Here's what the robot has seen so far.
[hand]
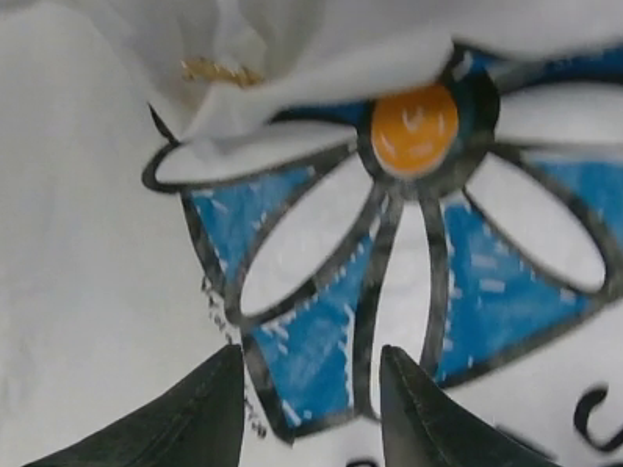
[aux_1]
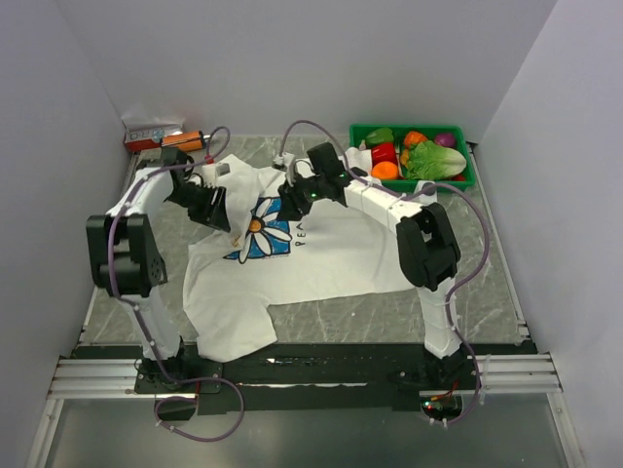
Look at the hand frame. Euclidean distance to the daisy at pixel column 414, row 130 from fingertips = 138 mm
